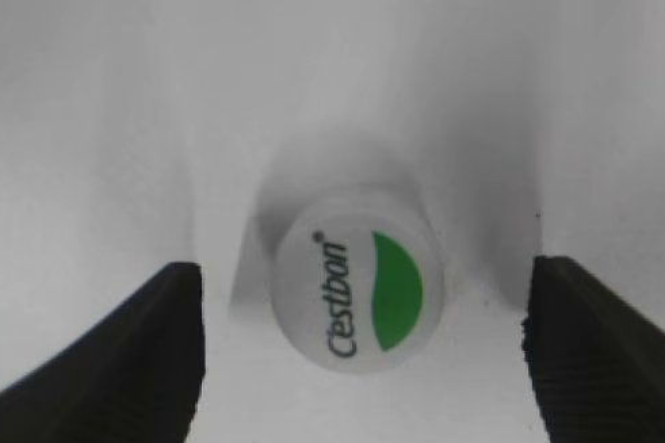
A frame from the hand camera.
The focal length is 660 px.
need width of the cap
In millimetres, please. Tell me briefly.
The cap: about 29 mm.
